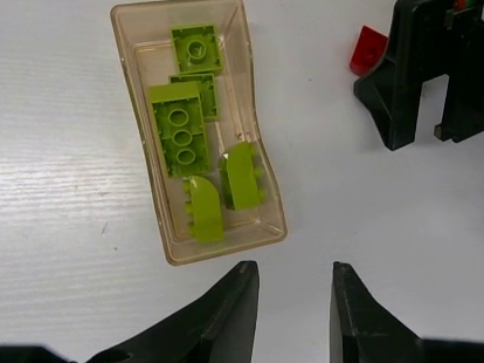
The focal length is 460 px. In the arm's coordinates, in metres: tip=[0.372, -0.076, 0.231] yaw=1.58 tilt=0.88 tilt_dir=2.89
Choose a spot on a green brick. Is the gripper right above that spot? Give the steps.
Green brick: at (177, 101)
Where the gripper would land: (218, 234)
Offset right in the image: about -0.028 m
Offset up in the image: about 0.087 m
Image right, in the arm's axes = (cos(yaw), sin(yaw)) = (cos(1.58), sin(1.58)) = (-0.009, 1.000)
Image up, in the arm's axes = (-sin(yaw), cos(yaw)) = (-1.000, -0.009)
Move = offset right * image right + offset up * image up = -0.028 * (-0.009, 1.000) + 0.087 * (-1.000, -0.009) = (-0.087, -0.029) m
New position = tip + move = (0.372, -0.076) + (-0.087, -0.029) = (0.285, -0.105) m
Distance to move = sqrt((-0.087)^2 + (-0.029)^2) = 0.092 m
Lined up (within 0.02 m)? 0.092 >= 0.02, so no
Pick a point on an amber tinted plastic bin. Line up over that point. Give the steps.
Amber tinted plastic bin: at (143, 25)
Where the gripper would land: (218, 234)
Offset right in the image: about -0.049 m
Offset up in the image: about 0.136 m
Image right, in the arm's axes = (cos(yaw), sin(yaw)) = (cos(1.58), sin(1.58)) = (-0.009, 1.000)
Image up, in the arm's axes = (-sin(yaw), cos(yaw)) = (-1.000, -0.009)
Move = offset right * image right + offset up * image up = -0.049 * (-0.009, 1.000) + 0.136 * (-1.000, -0.009) = (-0.136, -0.050) m
New position = tip + move = (0.372, -0.076) + (-0.136, -0.050) = (0.236, -0.126) m
Distance to move = sqrt((-0.136)^2 + (-0.050)^2) = 0.145 m
Lined up to begin with (within 0.02 m)? 0.145 >= 0.02, so no
